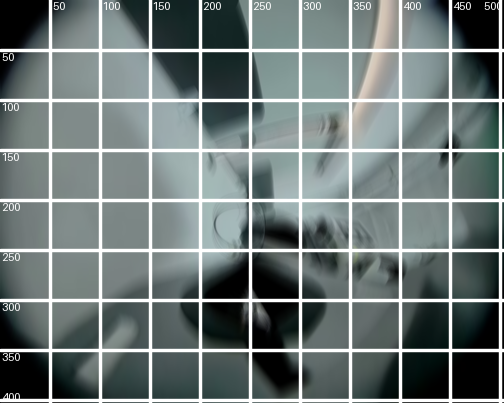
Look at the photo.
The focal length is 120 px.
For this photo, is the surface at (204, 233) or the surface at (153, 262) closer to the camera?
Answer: The surface at (153, 262).
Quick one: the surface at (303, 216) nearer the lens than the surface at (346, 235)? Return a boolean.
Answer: False
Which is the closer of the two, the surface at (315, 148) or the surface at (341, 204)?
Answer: The surface at (315, 148).
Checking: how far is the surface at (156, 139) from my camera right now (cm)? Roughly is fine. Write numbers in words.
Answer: Eighteen centimetres.
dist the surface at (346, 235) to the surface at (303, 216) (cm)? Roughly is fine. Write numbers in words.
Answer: One hundred ninety-four centimetres.
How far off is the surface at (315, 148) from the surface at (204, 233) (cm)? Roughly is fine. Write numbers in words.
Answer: One hundred four centimetres.
